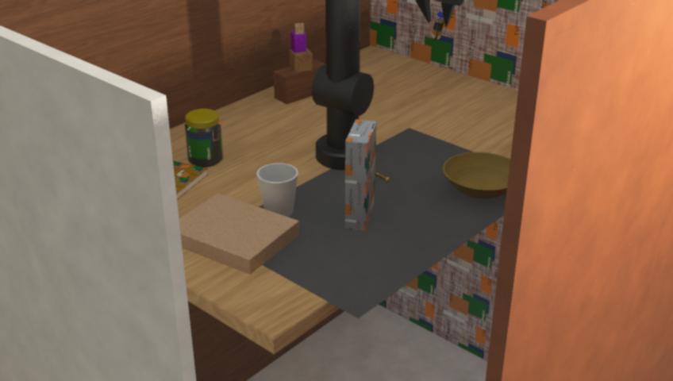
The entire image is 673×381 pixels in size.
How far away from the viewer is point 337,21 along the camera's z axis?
1.57m

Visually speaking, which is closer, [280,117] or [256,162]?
[256,162]

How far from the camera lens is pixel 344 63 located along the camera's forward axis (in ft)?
5.29

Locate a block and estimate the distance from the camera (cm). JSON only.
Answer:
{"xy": [301, 61], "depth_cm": 195.7}

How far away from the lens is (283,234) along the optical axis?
1.45m

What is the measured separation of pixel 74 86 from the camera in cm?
102.2

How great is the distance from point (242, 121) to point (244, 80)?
139 millimetres

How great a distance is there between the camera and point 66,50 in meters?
1.61

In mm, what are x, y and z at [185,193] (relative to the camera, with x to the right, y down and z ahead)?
(-283, 5, 1625)

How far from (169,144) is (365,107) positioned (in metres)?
0.76

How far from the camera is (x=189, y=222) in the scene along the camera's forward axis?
1480 millimetres

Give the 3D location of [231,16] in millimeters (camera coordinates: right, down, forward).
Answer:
(-230, -380, 1893)

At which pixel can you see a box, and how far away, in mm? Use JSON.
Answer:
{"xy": [236, 232], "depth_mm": 1452}

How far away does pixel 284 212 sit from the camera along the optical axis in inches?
60.68

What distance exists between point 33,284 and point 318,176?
0.58 meters

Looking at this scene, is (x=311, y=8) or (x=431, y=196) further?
(x=311, y=8)

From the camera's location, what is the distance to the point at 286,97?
1.97 metres

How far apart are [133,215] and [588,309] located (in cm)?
58.2

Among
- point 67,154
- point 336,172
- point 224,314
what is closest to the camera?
point 67,154
